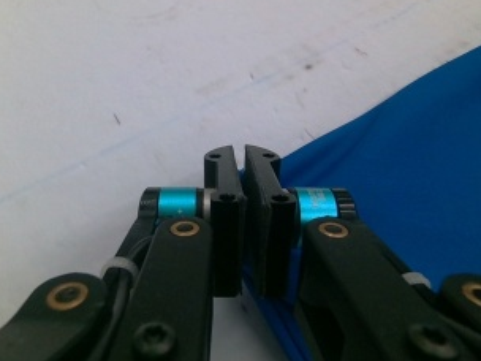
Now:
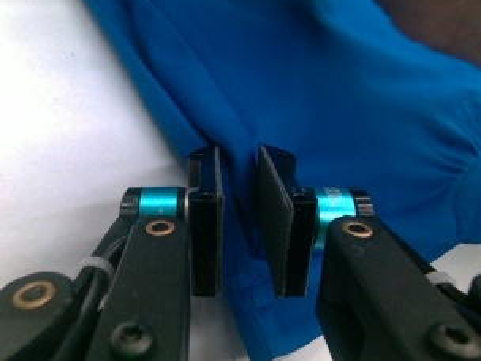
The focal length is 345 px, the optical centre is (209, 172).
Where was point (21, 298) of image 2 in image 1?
on the gripper
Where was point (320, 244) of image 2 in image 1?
on the gripper
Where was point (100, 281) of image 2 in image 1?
on the gripper
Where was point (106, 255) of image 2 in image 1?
on the gripper
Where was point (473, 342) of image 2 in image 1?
on the gripper
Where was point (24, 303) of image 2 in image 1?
on the gripper
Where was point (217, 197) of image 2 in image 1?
on the gripper
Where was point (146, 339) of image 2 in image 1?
on the gripper
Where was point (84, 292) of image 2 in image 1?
on the gripper
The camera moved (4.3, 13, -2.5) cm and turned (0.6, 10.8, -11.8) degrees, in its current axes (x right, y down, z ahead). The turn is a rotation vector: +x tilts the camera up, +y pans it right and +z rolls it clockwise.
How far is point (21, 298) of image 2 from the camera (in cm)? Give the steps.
In image 1: it moves with the camera, so can't triangulate
Estimated depth ≈ 5.4 cm
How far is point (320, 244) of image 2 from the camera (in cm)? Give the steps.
In image 1: it moves with the camera, so can't triangulate
Estimated depth ≈ 8.1 cm
